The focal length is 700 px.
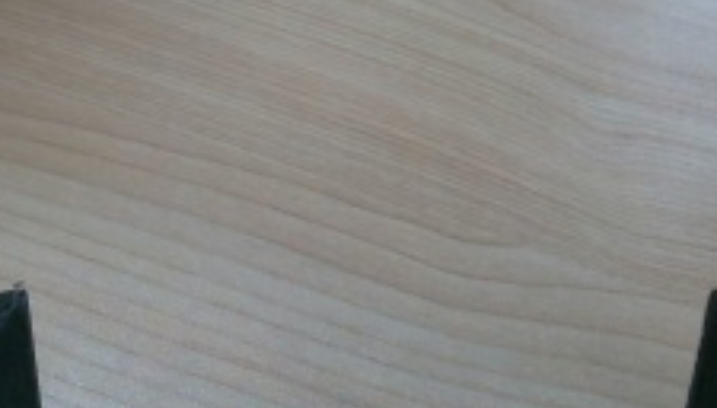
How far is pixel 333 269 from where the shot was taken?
0.163 meters

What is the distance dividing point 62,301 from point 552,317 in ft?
0.367

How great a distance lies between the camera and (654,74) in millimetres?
220

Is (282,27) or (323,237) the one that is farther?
(282,27)

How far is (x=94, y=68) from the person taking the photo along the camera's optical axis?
19.1 cm

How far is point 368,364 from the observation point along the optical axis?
0.149 m

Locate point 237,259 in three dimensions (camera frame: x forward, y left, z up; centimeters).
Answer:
(16.0, 2.9, -1.3)

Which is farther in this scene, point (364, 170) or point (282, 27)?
point (282, 27)

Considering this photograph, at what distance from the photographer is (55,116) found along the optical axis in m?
0.179

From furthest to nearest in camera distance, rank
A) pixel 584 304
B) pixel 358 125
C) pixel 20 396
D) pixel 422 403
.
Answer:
1. pixel 358 125
2. pixel 584 304
3. pixel 422 403
4. pixel 20 396

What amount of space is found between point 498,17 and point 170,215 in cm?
12.3

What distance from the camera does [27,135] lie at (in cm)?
17.4

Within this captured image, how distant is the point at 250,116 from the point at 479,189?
6.4 centimetres

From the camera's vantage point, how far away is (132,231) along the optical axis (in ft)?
0.528

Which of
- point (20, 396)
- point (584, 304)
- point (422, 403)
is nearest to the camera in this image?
point (20, 396)

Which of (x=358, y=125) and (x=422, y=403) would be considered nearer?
(x=422, y=403)

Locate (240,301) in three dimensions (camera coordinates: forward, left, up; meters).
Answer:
(0.154, 0.027, -0.022)

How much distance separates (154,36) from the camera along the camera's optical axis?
0.660 feet

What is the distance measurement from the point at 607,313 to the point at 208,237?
0.095 metres

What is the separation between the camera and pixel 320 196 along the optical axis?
17.5cm

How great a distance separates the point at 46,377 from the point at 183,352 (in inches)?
1.13

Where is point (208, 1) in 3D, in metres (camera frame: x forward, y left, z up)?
(0.213, 0.046, 0.061)

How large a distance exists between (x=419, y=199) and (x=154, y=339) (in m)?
0.075
